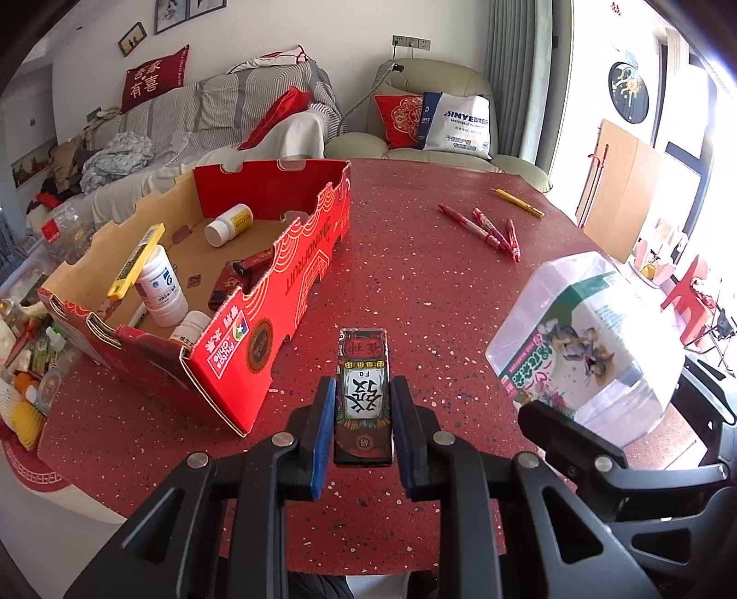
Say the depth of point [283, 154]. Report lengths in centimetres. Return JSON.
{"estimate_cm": 95.4}
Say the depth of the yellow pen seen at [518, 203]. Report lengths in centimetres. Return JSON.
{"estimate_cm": 46.9}
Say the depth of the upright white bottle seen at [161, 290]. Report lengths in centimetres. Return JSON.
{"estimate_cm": 19.7}
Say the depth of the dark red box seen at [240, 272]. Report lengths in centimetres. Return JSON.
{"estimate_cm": 25.5}
